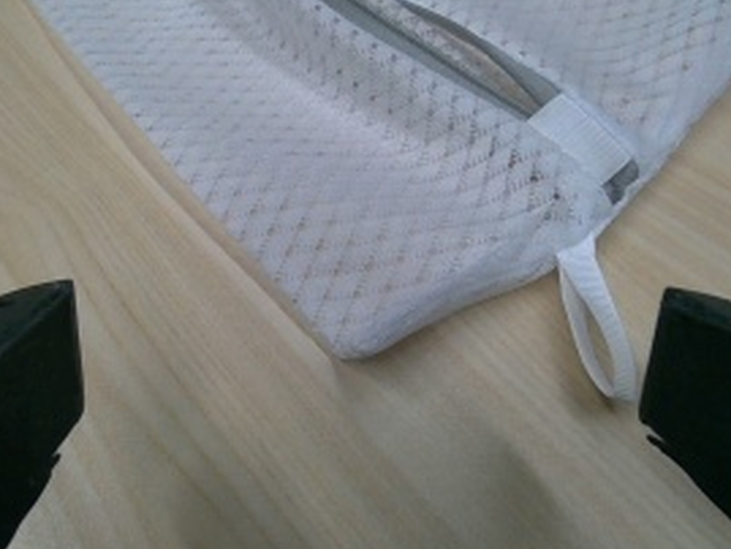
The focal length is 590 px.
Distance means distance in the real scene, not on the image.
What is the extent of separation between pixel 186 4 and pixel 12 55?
58mm

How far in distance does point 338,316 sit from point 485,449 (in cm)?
4.2

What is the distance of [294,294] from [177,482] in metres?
0.048

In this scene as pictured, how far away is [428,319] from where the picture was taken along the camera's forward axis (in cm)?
13.6

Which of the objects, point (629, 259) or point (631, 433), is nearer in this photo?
point (631, 433)

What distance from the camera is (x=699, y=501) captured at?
12.4cm

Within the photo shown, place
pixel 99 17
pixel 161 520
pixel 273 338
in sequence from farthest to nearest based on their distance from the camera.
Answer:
pixel 99 17 > pixel 273 338 > pixel 161 520

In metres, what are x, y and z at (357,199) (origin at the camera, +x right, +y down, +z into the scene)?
(-0.003, -0.019, 0.153)

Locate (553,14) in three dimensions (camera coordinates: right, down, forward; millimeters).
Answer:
(60, -84, 195)

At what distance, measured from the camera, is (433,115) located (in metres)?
0.163

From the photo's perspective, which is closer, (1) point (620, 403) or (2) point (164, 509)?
(2) point (164, 509)

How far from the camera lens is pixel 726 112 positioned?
182 mm

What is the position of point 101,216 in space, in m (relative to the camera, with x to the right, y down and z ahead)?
(-0.067, -0.015, 0.144)

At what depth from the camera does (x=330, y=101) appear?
170 millimetres

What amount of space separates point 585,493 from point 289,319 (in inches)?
2.74

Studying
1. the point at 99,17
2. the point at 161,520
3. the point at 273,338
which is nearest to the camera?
the point at 161,520

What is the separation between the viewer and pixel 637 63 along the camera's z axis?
0.185 meters

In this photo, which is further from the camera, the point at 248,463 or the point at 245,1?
the point at 245,1

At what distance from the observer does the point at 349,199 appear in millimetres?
152

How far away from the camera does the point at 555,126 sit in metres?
0.163

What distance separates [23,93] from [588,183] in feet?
0.524

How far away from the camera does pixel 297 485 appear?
11.6 cm
